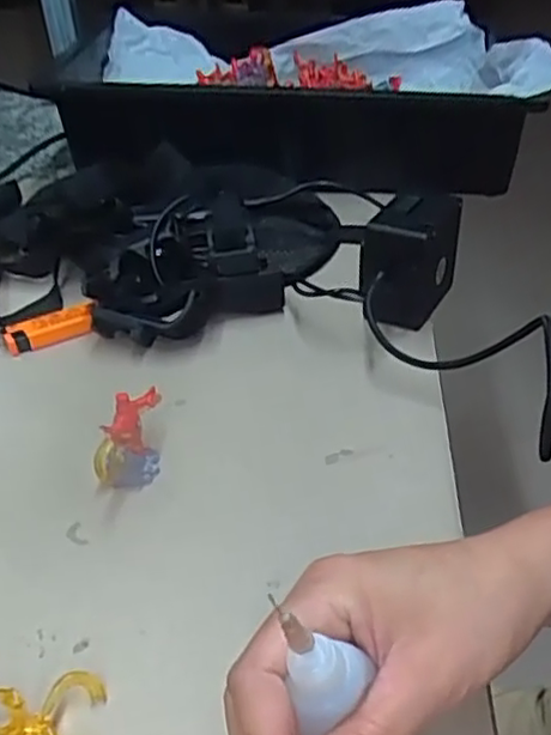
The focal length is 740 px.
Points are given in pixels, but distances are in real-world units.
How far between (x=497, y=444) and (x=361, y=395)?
2.980ft

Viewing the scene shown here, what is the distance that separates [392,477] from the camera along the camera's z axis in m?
0.413

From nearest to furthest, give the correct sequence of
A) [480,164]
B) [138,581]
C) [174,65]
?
1. [138,581]
2. [480,164]
3. [174,65]

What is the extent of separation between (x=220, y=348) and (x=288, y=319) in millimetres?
62

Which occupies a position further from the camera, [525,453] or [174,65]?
[525,453]

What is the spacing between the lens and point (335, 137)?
2.323ft

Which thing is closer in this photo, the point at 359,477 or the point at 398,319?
the point at 359,477

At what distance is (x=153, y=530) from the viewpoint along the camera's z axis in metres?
0.387

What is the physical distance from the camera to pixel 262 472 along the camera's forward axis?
42.2 centimetres

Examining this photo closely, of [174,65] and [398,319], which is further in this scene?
[174,65]

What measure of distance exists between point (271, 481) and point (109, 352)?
0.176 m

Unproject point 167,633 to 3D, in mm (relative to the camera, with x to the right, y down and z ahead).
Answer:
(-51, 124, 332)

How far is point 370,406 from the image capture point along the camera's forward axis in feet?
1.516

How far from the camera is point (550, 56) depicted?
27.68 inches

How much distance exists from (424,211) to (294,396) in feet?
0.532

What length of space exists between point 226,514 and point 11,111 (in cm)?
77.2

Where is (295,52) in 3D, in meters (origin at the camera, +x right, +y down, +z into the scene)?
(0.027, -0.355, 0.933)

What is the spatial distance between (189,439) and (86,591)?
119 millimetres

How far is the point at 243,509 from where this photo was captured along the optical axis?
40.1cm

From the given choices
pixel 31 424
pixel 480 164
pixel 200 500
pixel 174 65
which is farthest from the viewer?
pixel 174 65

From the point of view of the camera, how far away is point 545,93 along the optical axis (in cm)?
68.5

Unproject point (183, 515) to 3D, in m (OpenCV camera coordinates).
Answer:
(-0.049, 0.081, 0.396)

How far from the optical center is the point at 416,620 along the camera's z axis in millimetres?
221
